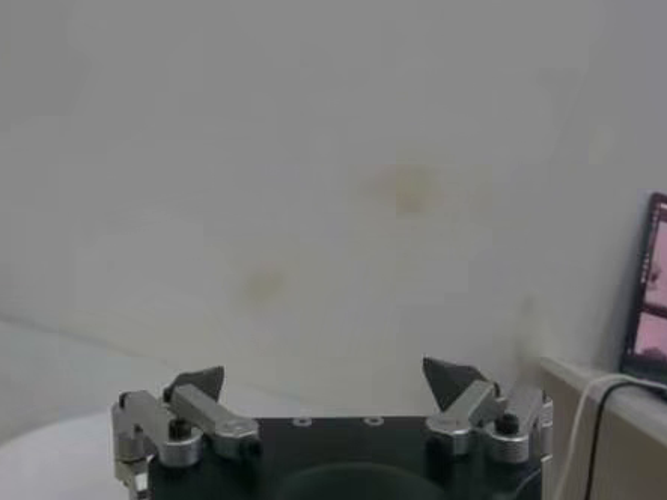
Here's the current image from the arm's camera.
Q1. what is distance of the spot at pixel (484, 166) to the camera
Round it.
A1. Looks like 68 centimetres.

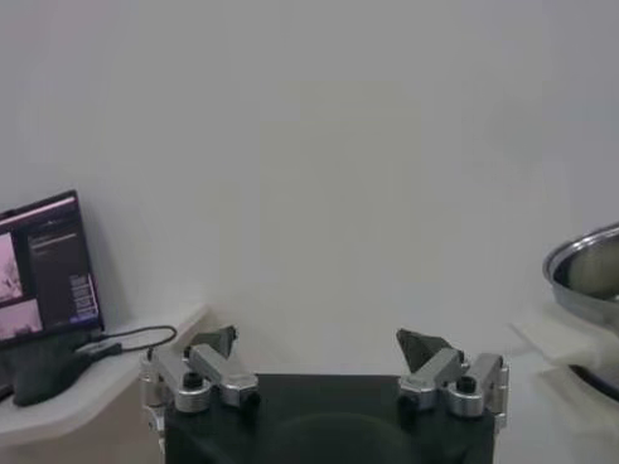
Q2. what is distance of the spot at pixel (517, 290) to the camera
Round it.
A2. Looks like 63 centimetres.

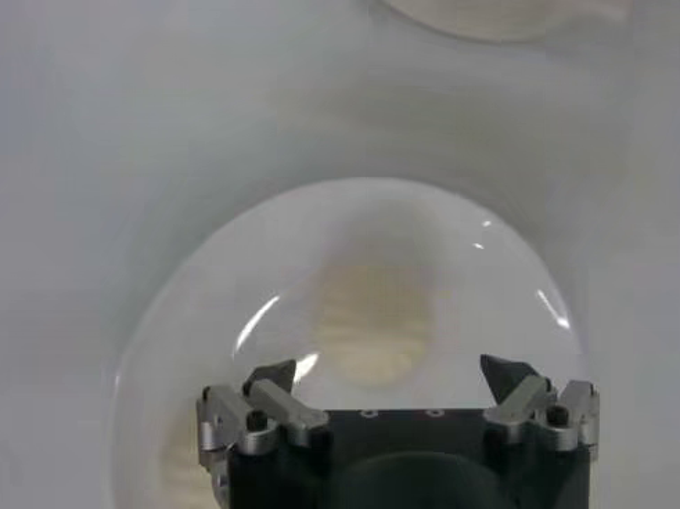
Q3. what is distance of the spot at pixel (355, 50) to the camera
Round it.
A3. Looks like 30 centimetres.

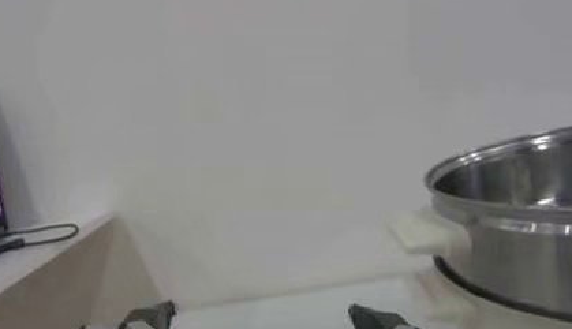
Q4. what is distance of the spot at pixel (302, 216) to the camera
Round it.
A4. Looks like 72 centimetres.

